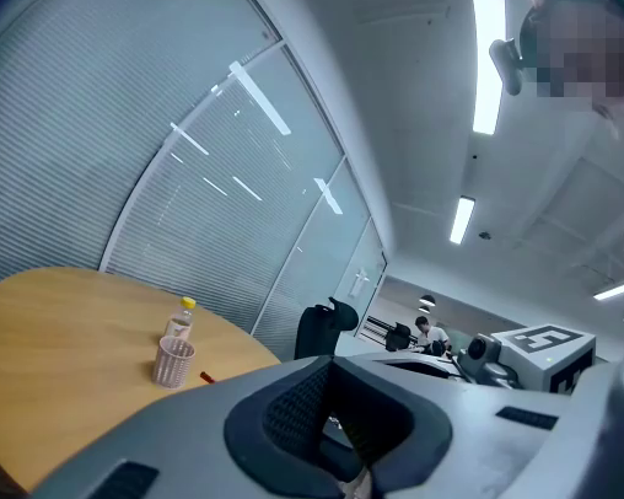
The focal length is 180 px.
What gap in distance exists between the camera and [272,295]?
148.8cm

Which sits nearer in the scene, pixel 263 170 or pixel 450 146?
pixel 263 170

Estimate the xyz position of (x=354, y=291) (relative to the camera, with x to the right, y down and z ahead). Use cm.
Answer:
(66.3, 66.6, 280.9)

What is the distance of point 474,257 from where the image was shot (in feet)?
10.744

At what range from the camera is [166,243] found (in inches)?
32.75

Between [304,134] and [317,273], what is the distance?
1265mm

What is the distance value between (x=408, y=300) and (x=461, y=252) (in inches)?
81.81

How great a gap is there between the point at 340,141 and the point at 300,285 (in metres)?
1.369

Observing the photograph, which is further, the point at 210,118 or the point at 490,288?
the point at 490,288

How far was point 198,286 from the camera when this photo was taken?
1.014 metres

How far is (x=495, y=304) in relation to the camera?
276.5 centimetres

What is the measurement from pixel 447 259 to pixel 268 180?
13.356 feet

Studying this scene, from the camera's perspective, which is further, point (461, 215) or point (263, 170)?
point (461, 215)

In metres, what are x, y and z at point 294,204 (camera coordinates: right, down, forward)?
(-0.138, -0.343, 1.414)

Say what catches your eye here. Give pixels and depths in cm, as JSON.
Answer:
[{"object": "bottle", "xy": [182, 321], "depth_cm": 45.7}]

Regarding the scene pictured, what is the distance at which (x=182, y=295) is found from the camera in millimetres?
947

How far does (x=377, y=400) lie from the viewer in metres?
0.060

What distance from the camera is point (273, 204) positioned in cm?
127.1
